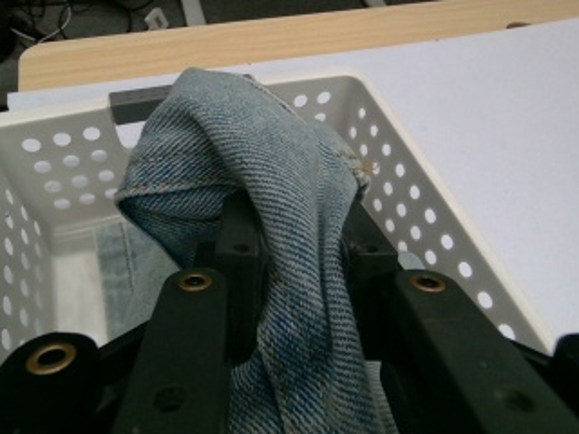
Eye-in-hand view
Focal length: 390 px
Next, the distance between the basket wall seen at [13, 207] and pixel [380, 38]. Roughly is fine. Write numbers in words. Forty centimetres.
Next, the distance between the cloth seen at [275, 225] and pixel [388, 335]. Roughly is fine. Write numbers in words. Three centimetres.
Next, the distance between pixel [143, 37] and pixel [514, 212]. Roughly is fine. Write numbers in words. Thirty-eight centimetres.
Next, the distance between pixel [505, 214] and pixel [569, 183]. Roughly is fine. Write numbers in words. Seven centimetres.
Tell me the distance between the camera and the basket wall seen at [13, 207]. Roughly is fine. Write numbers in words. Nineteen centimetres.
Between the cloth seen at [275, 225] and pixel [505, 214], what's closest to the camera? The cloth seen at [275, 225].
